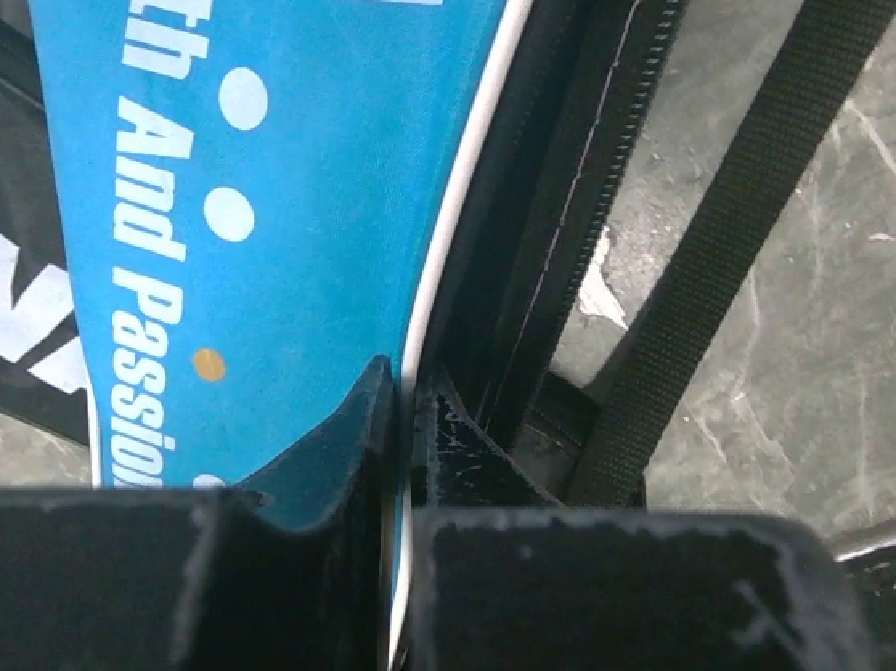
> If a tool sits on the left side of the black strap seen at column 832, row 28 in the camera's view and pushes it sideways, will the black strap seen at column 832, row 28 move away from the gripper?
yes
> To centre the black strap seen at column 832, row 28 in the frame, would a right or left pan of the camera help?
right
